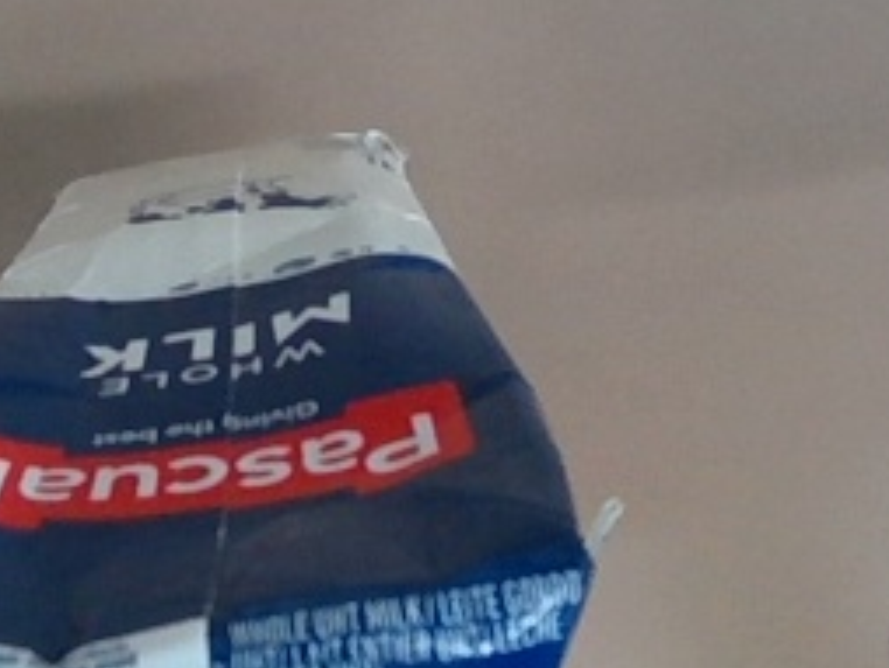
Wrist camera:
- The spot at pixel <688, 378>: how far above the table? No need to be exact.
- Its height is 0 mm.
